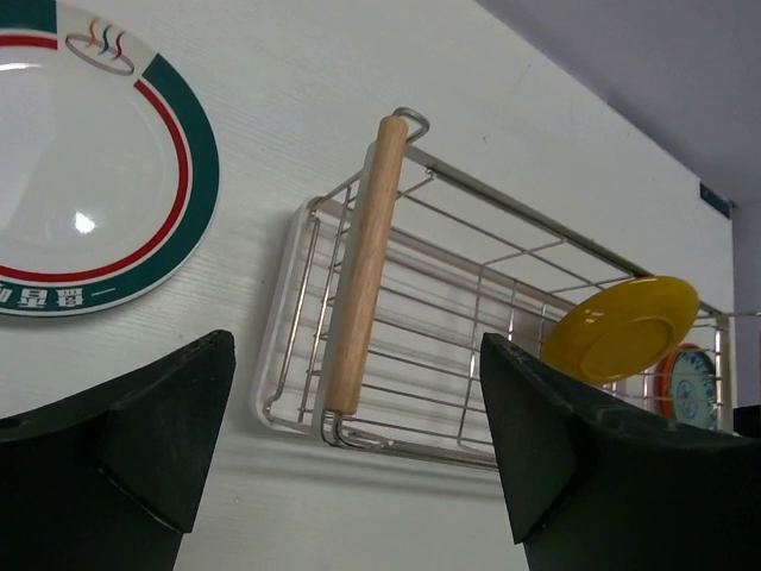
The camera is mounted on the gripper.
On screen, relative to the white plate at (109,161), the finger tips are lower.
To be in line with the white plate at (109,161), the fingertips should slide 17.2 centimeters to the left.
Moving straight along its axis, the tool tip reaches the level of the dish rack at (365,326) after 3.5 centimeters.
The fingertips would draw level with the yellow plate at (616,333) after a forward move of 15.2 centimeters.
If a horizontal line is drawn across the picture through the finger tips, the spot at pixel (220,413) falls below it.
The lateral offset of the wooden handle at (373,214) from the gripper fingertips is 0.6 centimeters to the right.
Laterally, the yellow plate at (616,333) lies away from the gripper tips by 22.3 centimeters to the right.
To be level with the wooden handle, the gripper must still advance 8.1 centimeters.
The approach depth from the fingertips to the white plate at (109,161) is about 18.1 centimeters.
